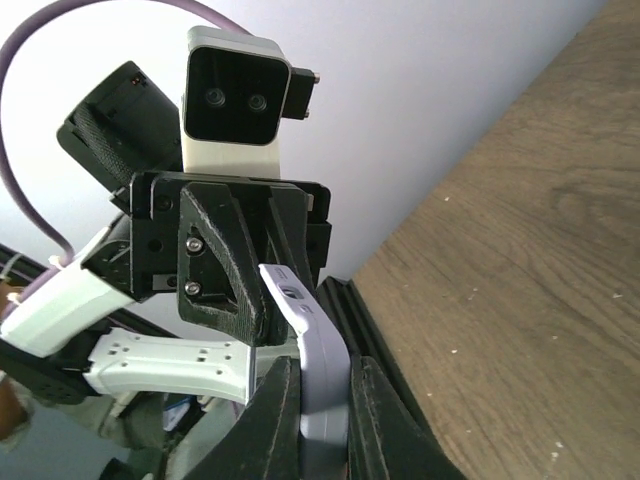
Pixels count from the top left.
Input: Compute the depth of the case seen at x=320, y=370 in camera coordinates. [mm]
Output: Approximately 84 millimetres.
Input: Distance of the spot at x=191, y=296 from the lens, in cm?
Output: The camera is 17.4 centimetres from the spot at x=191, y=296.
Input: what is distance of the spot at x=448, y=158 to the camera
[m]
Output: 0.711 metres from the camera.
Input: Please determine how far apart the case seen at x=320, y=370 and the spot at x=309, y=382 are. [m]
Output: Estimated: 0.004 metres.
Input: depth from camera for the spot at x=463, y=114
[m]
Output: 0.683 metres.
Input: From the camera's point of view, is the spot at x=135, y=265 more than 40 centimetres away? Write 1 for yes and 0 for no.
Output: 0
